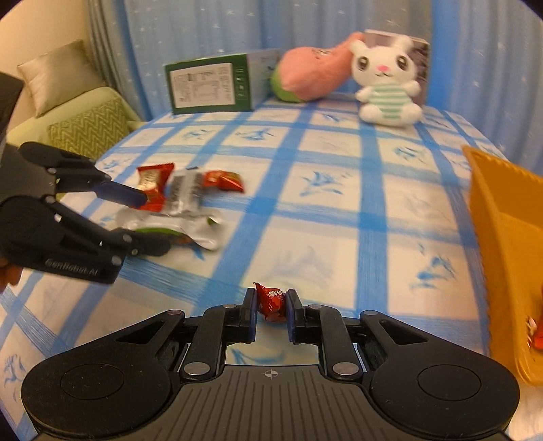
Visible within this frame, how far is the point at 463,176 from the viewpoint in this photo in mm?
290

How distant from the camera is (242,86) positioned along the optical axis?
450 millimetres

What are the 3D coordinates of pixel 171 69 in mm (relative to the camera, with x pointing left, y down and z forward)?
(219, -370, 450)

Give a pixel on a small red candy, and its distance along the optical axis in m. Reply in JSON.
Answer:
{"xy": [270, 301], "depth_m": 0.137}

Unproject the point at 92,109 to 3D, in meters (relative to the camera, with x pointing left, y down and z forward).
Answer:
(0.844, -0.598, 0.886)

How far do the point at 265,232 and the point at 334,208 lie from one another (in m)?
0.08

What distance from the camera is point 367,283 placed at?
19.3 centimetres

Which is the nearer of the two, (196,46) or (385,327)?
(385,327)

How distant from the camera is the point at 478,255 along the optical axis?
0.644 feet

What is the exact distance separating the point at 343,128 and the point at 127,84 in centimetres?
128.2

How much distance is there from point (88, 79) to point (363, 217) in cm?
151.7

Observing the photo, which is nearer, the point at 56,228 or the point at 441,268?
the point at 56,228

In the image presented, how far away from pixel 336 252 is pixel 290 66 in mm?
440

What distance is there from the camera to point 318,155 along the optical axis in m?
0.33

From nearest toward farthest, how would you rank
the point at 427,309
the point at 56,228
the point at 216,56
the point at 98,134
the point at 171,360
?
the point at 171,360 → the point at 56,228 → the point at 427,309 → the point at 216,56 → the point at 98,134

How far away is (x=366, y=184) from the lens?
28.4 centimetres

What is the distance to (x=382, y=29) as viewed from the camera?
0.46 meters

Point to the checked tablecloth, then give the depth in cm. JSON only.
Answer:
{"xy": [326, 210], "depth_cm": 25.5}

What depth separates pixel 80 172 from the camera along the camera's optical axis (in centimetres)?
16.5
